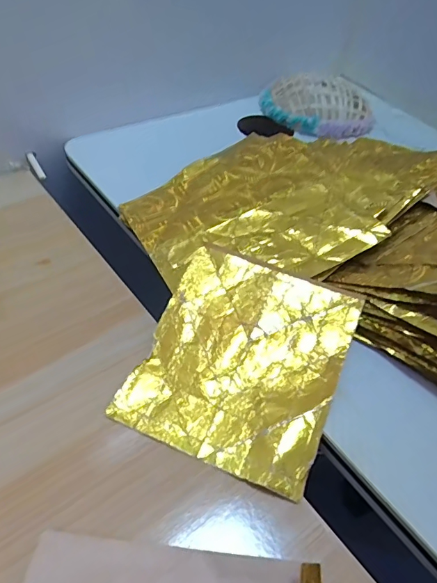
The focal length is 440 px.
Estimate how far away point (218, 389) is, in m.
0.259
